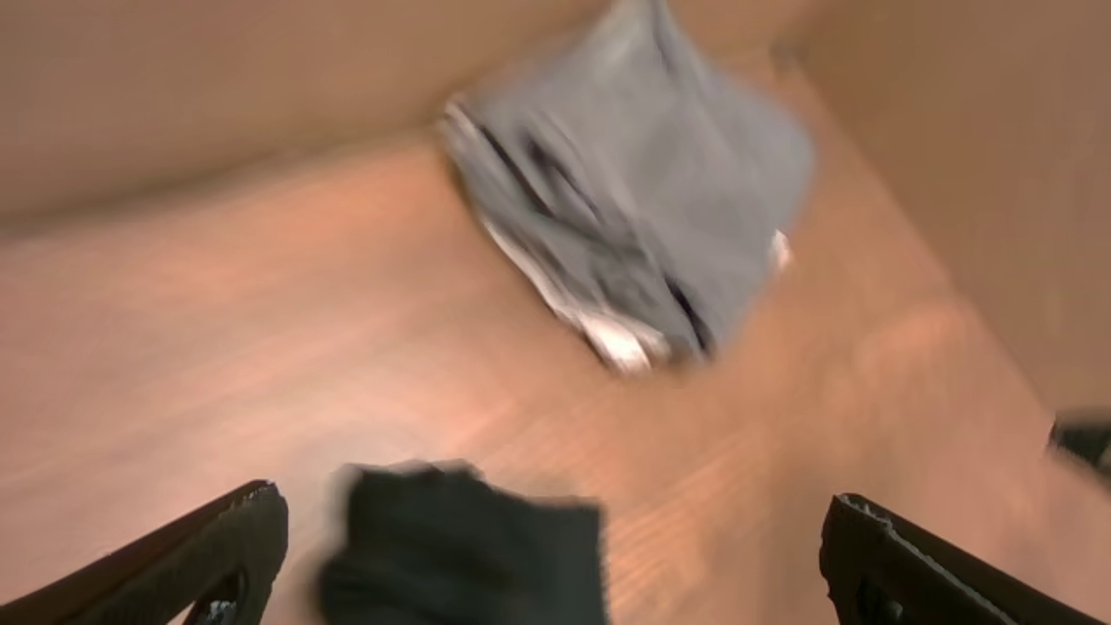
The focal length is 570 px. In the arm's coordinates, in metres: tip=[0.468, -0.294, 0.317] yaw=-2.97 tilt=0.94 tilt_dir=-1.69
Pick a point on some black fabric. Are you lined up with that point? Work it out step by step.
Black fabric: at (460, 554)
Spot straight below the gripper: (368, 555)
Error right in the image: about 0.052 m
Error up in the image: about 0.001 m
Image right, in the arm's axes = (cos(yaw), sin(yaw)) = (cos(-2.97), sin(-2.97)) = (-0.985, -0.171)
Image up, in the arm's axes = (-sin(yaw), cos(yaw)) = (0.171, -0.985)
Move = error right * image right + error up * image up = 0.052 * (-0.985, -0.171) + 0.001 * (0.171, -0.985) = (-0.051, -0.010) m
New position = tip + move = (0.468, -0.294) + (-0.051, -0.010) = (0.417, -0.304) m
Length of the move = sqrt((-0.051)^2 + (-0.010)^2) = 0.052 m
Lined up (within 0.02 m)? 0.052 >= 0.02, so no
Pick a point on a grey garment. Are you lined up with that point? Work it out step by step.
Grey garment: at (634, 164)
Spot straight below the gripper: (368, 555)
Error right in the image: about 0.162 m
Error up in the image: about 0.303 m
Image right, in the arm's axes = (cos(yaw), sin(yaw)) = (cos(-2.97), sin(-2.97)) = (-0.985, -0.171)
Image up, in the arm's axes = (-sin(yaw), cos(yaw)) = (0.171, -0.985)
Move = error right * image right + error up * image up = 0.162 * (-0.985, -0.171) + 0.303 * (0.171, -0.985) = (-0.108, -0.326) m
New position = tip + move = (0.468, -0.294) + (-0.108, -0.326) = (0.360, -0.620) m
Length of the move = sqrt((-0.108)^2 + (-0.326)^2) = 0.343 m
Lined up (within 0.02 m)? 0.343 >= 0.02, so no
